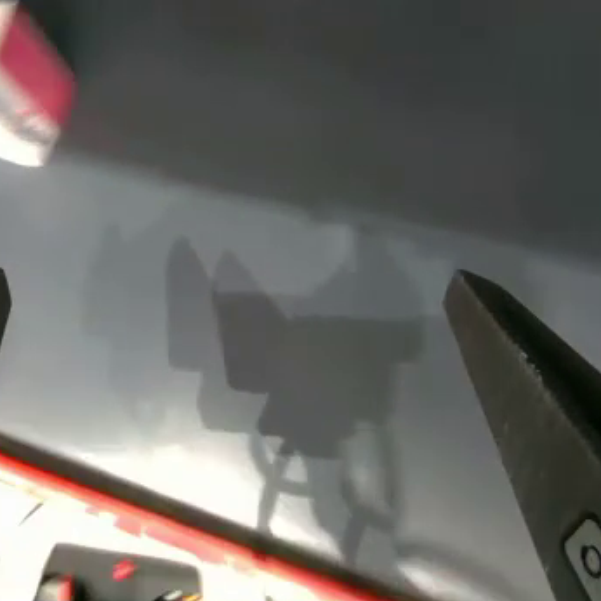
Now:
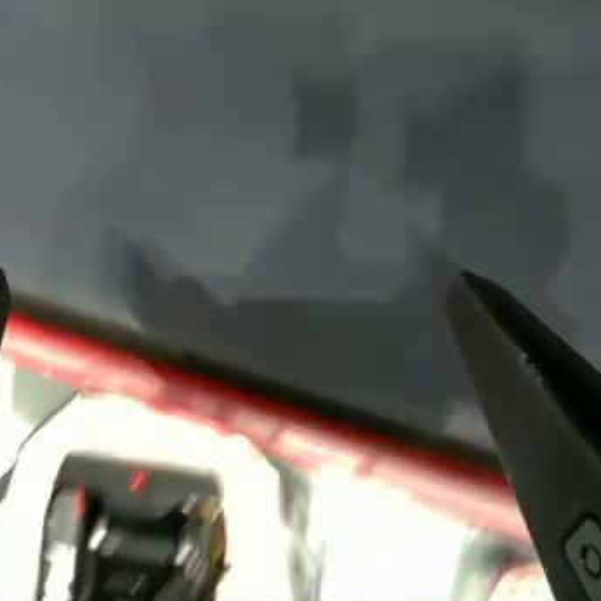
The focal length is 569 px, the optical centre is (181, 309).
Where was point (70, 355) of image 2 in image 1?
[53, 486]
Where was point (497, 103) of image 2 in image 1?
[356, 311]
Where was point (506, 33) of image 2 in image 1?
[360, 264]
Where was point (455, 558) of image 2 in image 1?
out of view
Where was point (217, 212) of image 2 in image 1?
[163, 382]
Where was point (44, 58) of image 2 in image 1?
[41, 266]
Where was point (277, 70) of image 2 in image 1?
[205, 282]
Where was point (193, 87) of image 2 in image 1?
[147, 292]
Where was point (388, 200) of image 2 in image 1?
[283, 377]
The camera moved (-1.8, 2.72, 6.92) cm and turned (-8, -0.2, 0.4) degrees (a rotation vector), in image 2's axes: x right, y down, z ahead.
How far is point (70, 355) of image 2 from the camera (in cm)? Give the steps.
Same point in image 1: (53, 486)
Lens distortion: small
With the camera's turn undone = (53, 486) rotated by (8, 0.2, -0.4) degrees = (60, 403)
Disparity in y = 403 - 355 = 48 px
Pixels from centre = 403 - 309 = 94 px
Depth = (focal length × move down - pixels from centre × move ahead) / disparity = (569 × 2.72 - 94 × 6.92) / 48 = (1547.68 - 650.48) / 48 = 897.2 / 48 = 18.7 cm
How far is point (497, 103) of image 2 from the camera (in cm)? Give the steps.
Same point in image 1: (356, 311)
Lens distortion: small
With the camera's turn undone = (356, 311) rotated by (8, 0.2, -0.4) degrees = (360, 230)
Disparity in x = 360 - 497 = -137 px
Pixels from centre = 360 - 181 = 179 px
Depth = (focal length × move right - pixels from centre × move ahead) / disparity = (569 × (-1.8) - 179 × 6.92) / (-137) = (-1024.2 - 1238.68) / (-137) = -2262.88 / (-137) = 16.5 cm
